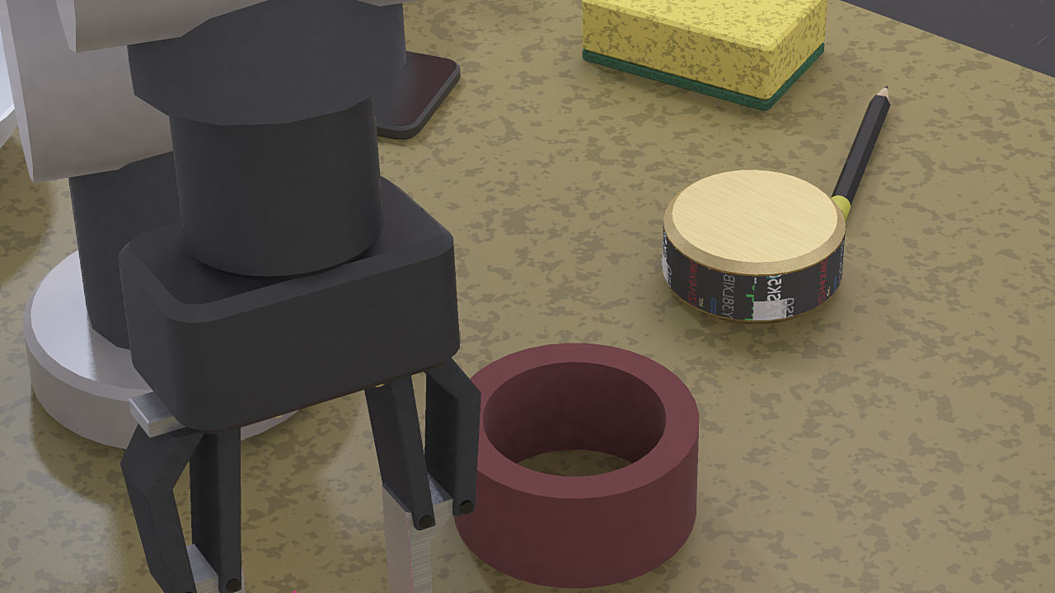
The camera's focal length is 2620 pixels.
Give me the depth of the can @ <753, 246>. In inches, please. Leave out the unit.
Answer: 47.5
Estimate depth: the pencil @ <860, 151>. In inches, please. Leave out the unit.
Answer: 51.8
Along the viewing direction, how far away is the surface at <60, 420> in inches? Leave out the unit.
Answer: 45.5
Let me know the depth of the sponge @ <709, 44>. In inches, please. Leave out the unit.
Answer: 53.6
The surface at <772, 576> and the surface at <354, 259>: which of them is farther from the lens?
Answer: surface at <772, 576>
What is the depth value of the surface at <851, 197> in inches? Leave out the unit.
Answer: 50.7
More than 80 inches between the camera and the surface at <346, 399>? True or false?
Answer: False
